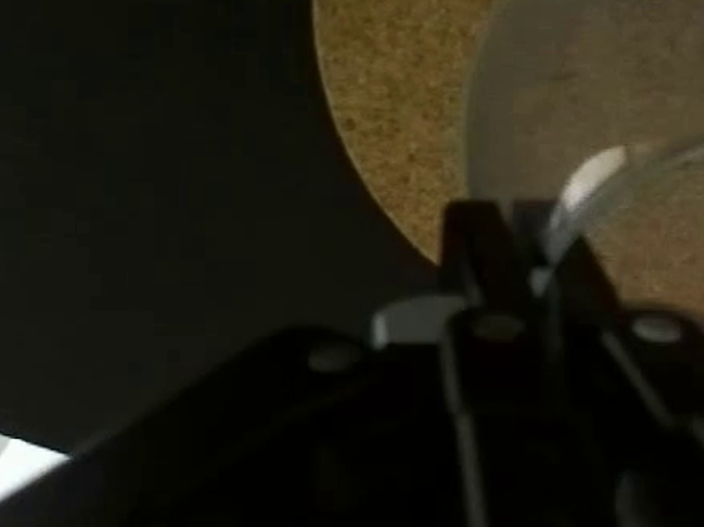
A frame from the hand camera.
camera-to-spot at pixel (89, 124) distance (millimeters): 318
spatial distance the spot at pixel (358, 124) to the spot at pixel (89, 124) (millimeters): 75
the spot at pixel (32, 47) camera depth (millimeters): 308
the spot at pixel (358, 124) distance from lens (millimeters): 305
